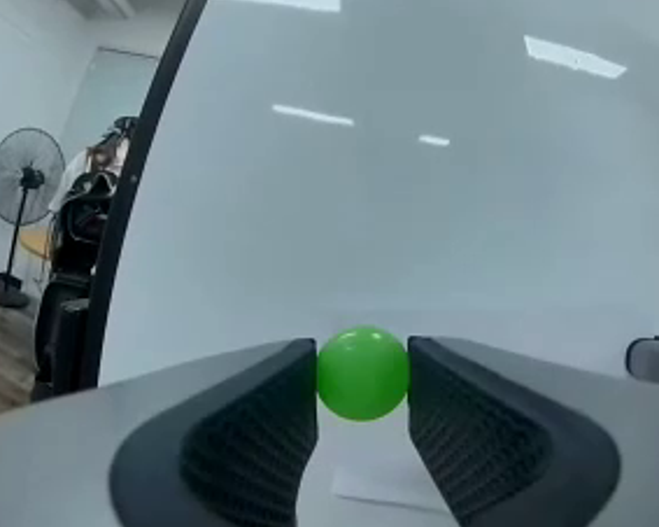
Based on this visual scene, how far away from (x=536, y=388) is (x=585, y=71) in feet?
1.030

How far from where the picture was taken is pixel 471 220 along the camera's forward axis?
9.97 inches

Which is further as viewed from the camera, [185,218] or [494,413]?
[185,218]

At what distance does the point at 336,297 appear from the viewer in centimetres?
26.5

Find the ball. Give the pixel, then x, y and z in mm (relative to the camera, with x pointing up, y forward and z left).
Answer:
(364, 374), at (-39, 124, -11)

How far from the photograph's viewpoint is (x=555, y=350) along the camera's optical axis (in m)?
0.256

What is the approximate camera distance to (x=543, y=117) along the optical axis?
242mm

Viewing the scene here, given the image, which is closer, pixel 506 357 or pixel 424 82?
pixel 506 357

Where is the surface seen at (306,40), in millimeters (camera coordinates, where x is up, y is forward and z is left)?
(181, 251, 24)

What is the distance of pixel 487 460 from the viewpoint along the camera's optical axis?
8.0 centimetres

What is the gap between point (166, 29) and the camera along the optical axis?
277.2 centimetres

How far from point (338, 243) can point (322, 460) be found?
17.0 cm

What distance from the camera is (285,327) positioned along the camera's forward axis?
0.269m

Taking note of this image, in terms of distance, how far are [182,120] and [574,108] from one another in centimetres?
33.7

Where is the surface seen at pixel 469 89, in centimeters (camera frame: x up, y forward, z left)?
(13.7, 24.5, -11.3)

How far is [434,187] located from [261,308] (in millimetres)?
158

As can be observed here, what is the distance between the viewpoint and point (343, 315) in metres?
0.266

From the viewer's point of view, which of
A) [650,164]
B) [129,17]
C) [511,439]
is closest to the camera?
[511,439]

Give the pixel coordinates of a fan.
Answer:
(19,183)
